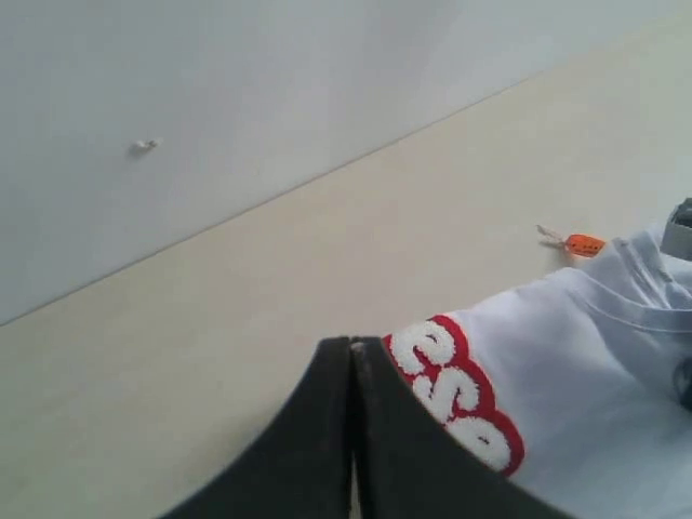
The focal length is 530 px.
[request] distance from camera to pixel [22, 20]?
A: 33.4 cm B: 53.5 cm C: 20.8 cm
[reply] A: 33.4 cm
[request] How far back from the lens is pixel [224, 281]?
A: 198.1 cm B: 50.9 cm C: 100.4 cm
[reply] B: 50.9 cm
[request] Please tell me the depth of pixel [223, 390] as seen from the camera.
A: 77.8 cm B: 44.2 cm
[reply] B: 44.2 cm
